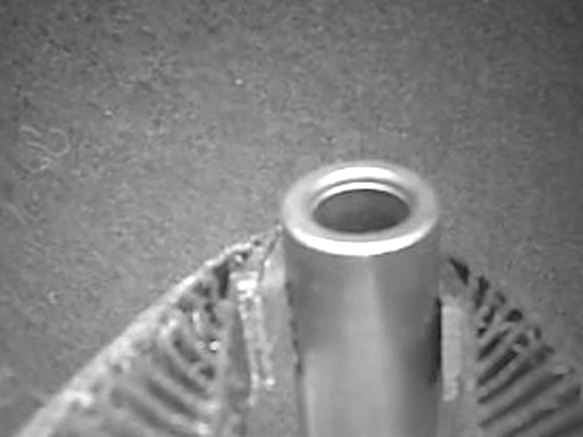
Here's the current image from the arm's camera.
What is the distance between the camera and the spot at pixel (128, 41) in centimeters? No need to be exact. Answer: ~21 centimetres.
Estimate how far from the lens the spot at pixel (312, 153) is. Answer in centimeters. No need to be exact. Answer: ~21 centimetres.
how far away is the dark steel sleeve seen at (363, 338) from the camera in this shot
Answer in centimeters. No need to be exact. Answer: ~12 centimetres.
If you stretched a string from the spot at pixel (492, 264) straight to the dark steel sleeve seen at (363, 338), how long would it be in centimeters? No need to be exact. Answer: ~9 centimetres.
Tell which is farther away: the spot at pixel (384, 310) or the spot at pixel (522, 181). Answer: The spot at pixel (522, 181).
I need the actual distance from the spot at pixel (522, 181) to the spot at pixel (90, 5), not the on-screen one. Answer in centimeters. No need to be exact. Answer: ~10 centimetres.
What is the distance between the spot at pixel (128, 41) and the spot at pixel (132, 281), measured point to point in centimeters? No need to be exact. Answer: ~5 centimetres.
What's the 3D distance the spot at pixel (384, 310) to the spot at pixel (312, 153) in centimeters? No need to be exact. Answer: ~10 centimetres.
